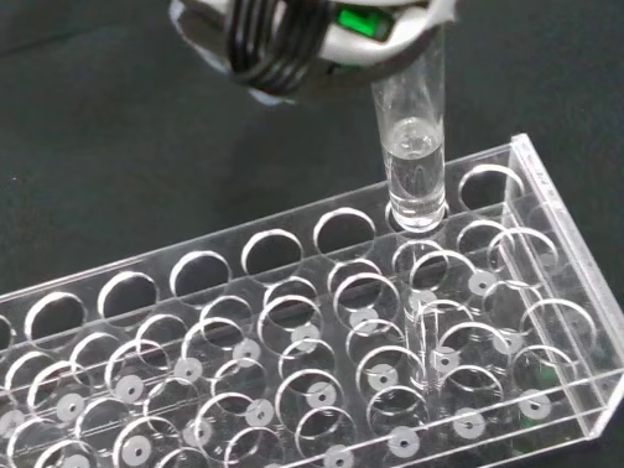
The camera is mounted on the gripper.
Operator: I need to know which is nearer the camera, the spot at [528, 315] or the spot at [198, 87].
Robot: The spot at [528, 315]
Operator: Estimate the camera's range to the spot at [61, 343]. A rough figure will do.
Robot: Roughly 27 cm
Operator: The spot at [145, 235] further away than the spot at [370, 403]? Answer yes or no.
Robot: Yes
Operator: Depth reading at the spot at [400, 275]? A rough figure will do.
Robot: Roughly 27 cm
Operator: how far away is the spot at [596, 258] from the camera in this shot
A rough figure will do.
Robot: Roughly 29 cm
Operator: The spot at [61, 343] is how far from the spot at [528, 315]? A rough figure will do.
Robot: Roughly 16 cm
